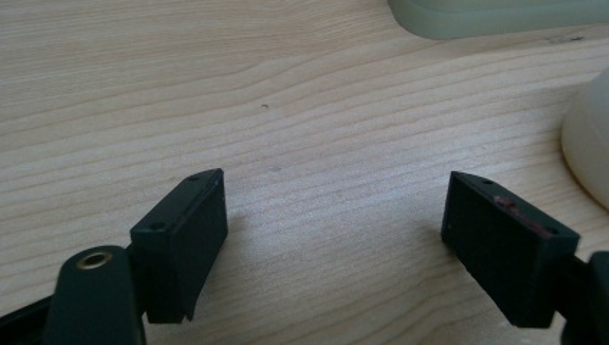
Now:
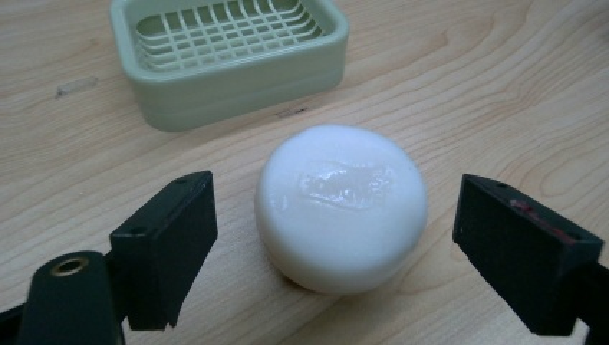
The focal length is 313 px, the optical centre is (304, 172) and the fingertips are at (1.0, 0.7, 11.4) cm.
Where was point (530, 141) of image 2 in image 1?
out of view
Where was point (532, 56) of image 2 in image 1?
out of view
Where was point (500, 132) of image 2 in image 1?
out of view
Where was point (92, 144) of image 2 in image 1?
[348, 37]
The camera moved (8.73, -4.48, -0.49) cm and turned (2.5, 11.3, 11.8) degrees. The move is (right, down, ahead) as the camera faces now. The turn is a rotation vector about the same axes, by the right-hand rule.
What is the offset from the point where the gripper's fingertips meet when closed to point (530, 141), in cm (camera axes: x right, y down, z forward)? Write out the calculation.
Same point in image 1: out of view, so can't triangulate
Depth by eye ≈ 18.1 cm
Right of the camera = (x - centre x) * depth / focal length = (530 - 304) * 18.1 / 313 = 13.1 cm
Down from the camera = (y - centre y) * depth / focal length = (141 - 172) * 18.1 / 313 = -1.8 cm
From the fingertips = (right, down, depth) - fingertips = (13.1, -1.8, 18.1) - (1.0, 0.7, 11.4) = (12.1, -2.5, 6.7) cm
Would the fingertips close on that exact spot? no
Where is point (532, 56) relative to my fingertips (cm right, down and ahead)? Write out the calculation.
Same point in image 1: out of view, so can't triangulate
Depth by eye ≈ 22.5 cm
Right of the camera ≈ 16.6 cm
Down from the camera ≈ -8.4 cm
From the fingertips = (right, down, depth) - fingertips = (16.6, -8.4, 22.5) - (1.0, 0.7, 11.4) = (15.6, -9.1, 11.1) cm
Would the fingertips close on that exact spot? no
